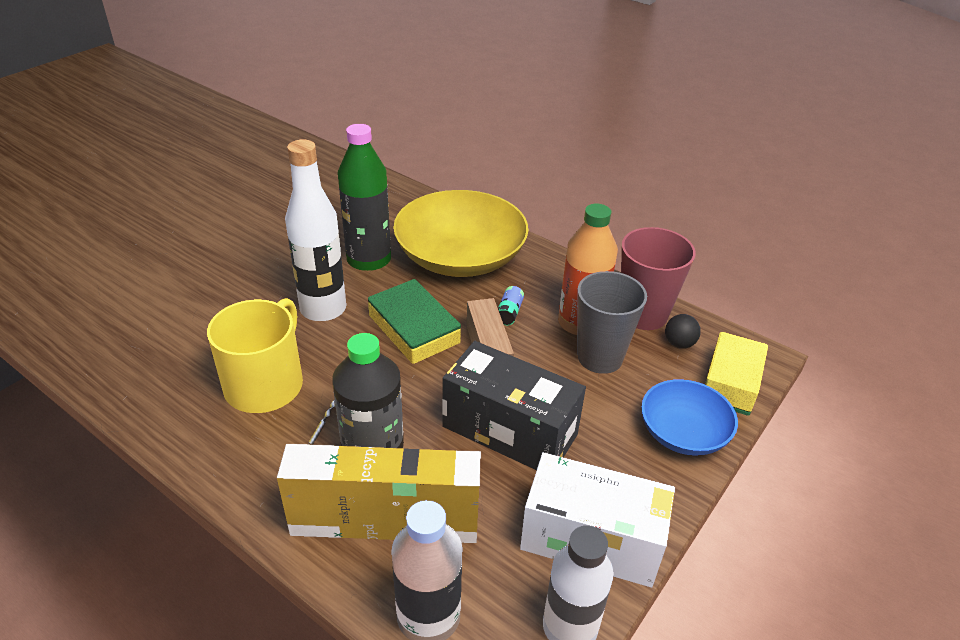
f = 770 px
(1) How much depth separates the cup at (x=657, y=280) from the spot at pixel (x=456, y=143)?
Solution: 1.77 m
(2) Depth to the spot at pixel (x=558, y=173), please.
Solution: 2.56 m
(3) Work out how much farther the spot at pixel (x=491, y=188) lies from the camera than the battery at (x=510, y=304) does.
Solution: 1.50 m
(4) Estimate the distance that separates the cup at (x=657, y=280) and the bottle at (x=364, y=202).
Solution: 0.38 m
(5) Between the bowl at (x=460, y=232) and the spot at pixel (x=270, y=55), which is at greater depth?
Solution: the spot at pixel (x=270, y=55)
